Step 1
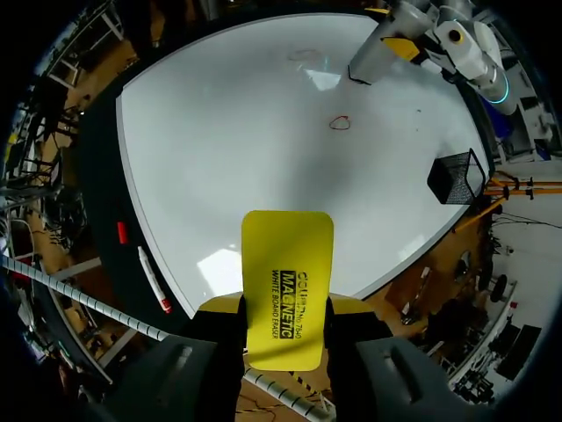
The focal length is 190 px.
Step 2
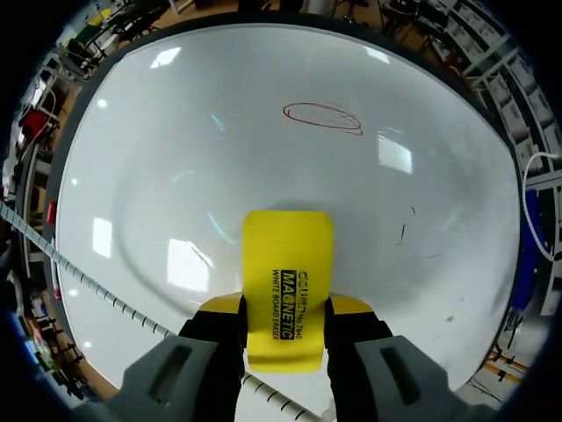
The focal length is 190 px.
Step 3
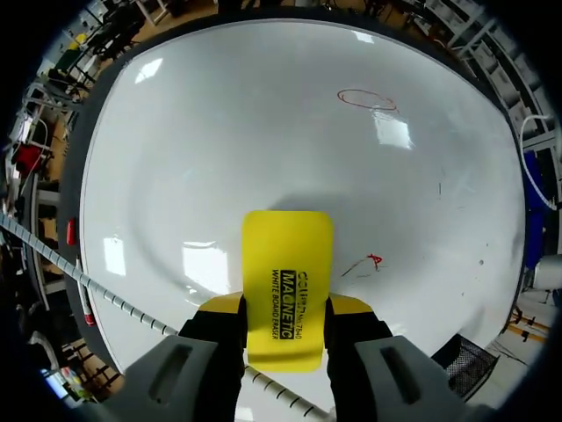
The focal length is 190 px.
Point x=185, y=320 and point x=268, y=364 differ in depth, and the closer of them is point x=268, y=364.
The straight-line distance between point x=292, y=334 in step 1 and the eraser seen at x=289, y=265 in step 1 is 1.6 inches.
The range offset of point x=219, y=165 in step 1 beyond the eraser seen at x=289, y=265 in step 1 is 6.1 inches.
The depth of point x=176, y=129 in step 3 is 5.6 inches.
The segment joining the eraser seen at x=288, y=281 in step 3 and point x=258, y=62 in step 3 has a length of 8.0 inches.
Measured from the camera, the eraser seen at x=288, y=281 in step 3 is 3.4 inches away.
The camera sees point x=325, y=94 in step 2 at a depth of 5.3 inches.
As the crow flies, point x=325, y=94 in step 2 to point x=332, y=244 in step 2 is 5.1 inches.
